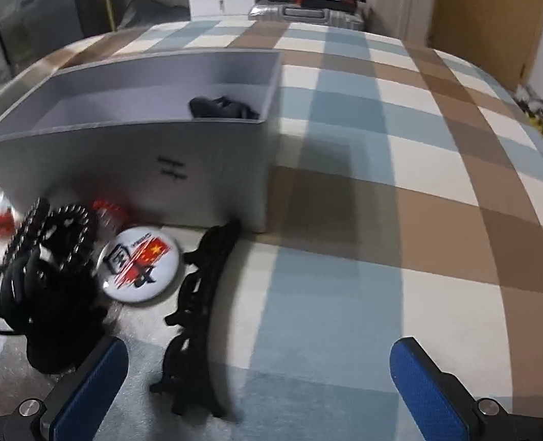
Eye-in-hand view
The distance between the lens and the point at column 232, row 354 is 119 mm.
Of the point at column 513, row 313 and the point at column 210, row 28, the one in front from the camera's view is the point at column 513, row 313.
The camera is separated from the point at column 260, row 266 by 148 mm.
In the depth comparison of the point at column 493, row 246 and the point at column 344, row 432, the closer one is the point at column 344, row 432.
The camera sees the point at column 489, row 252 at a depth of 155 mm.
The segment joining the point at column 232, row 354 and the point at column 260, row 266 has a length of 45 mm.
